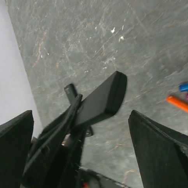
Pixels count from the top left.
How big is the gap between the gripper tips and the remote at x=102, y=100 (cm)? About 2.5 centimeters.
